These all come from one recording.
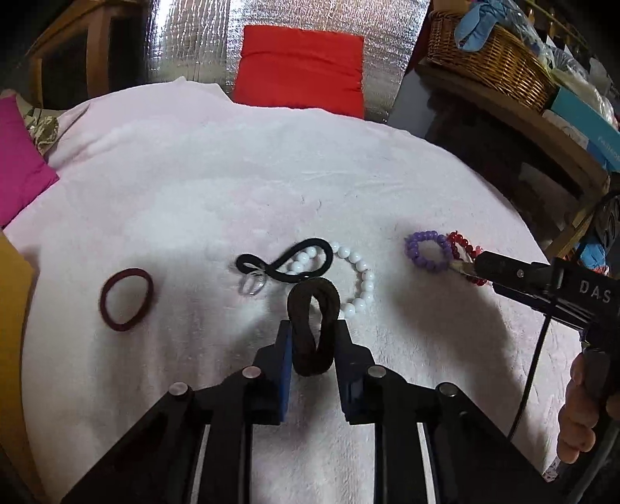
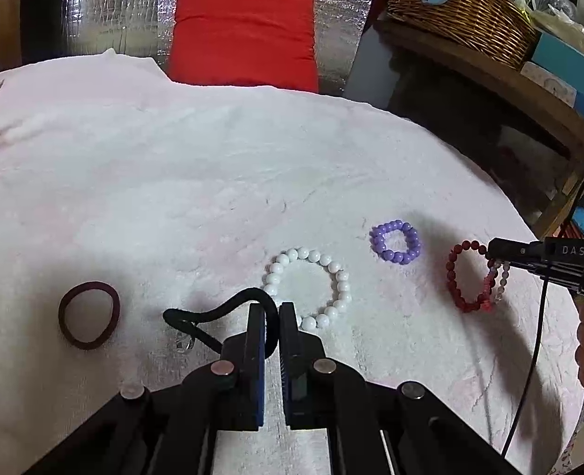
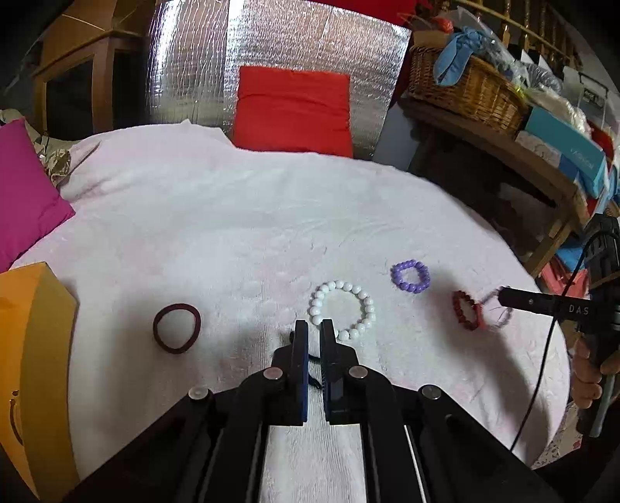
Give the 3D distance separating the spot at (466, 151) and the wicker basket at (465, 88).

37.4 centimeters.

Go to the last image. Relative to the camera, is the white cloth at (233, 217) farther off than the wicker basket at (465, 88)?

No.

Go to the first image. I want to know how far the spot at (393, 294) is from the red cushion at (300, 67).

69.9 centimeters.

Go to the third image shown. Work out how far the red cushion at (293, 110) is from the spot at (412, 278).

65.6 centimeters.

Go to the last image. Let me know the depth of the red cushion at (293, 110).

64.1 centimeters.

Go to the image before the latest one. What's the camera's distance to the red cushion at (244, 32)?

59.1 centimeters.

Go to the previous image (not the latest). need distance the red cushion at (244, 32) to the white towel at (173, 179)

57.6 centimeters.

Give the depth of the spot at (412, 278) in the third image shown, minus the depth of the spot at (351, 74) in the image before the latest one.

-63.3 centimeters.

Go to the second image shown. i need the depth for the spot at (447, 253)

27.7 centimeters.

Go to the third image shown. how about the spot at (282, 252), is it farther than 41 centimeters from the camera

No.

